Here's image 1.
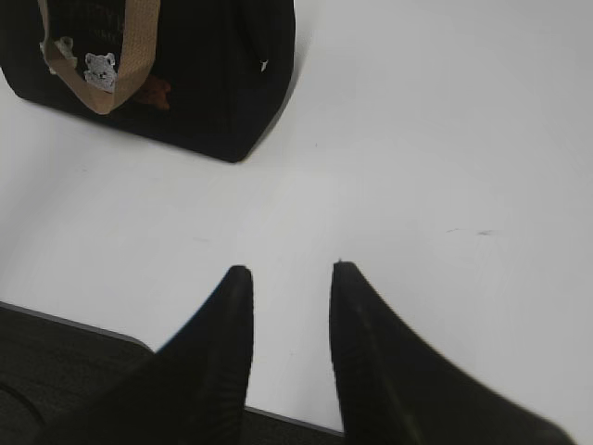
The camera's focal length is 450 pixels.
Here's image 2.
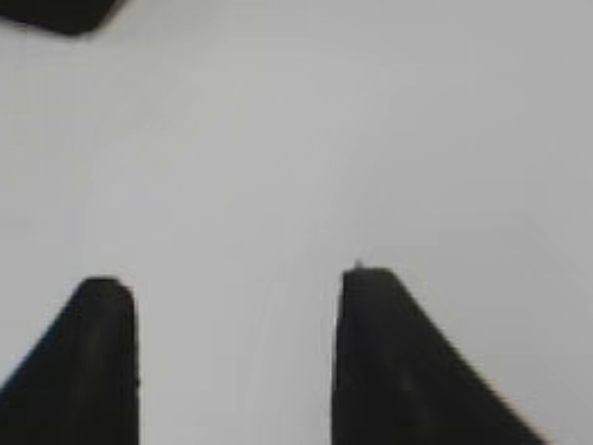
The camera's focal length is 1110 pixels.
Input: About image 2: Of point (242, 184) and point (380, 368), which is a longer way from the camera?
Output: point (242, 184)
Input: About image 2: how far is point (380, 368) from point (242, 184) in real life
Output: 29.2 centimeters
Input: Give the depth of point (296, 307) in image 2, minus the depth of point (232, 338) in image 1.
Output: 28.2 centimeters
